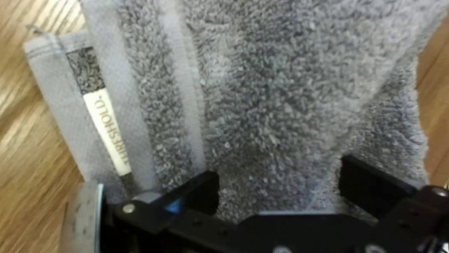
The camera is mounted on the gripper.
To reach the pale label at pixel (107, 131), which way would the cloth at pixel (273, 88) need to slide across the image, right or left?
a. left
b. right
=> a. left
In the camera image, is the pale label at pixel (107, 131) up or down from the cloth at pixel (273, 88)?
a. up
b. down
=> b. down
